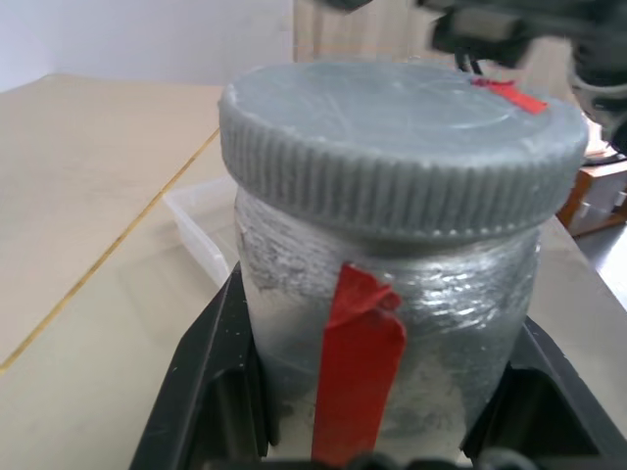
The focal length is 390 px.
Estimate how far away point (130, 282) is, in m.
0.286
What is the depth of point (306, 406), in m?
0.060
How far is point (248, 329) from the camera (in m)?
0.065
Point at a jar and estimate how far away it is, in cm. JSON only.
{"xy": [402, 171], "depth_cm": 4.8}
